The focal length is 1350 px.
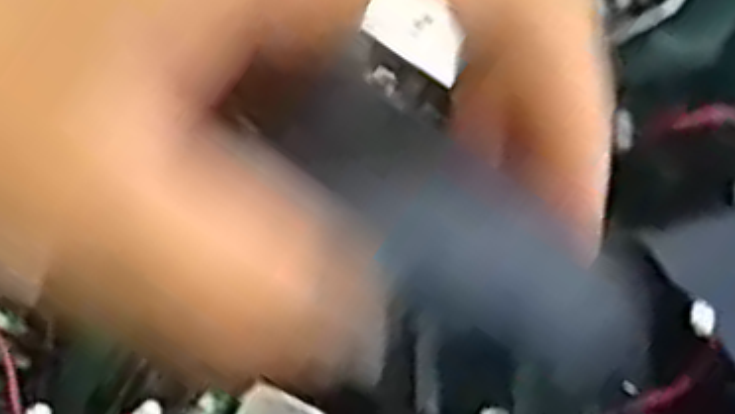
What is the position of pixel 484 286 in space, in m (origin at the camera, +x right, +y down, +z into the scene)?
(0.016, 0.011, 0.186)

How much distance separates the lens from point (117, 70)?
0.503ft

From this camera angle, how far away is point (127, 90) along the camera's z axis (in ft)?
0.51

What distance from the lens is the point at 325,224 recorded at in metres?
0.18

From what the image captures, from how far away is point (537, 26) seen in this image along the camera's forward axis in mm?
179

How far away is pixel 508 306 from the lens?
0.613ft

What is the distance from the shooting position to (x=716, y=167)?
353 mm

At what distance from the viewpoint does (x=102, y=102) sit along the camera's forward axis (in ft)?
0.50

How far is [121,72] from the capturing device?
15.4 centimetres

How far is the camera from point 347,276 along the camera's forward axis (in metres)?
0.18
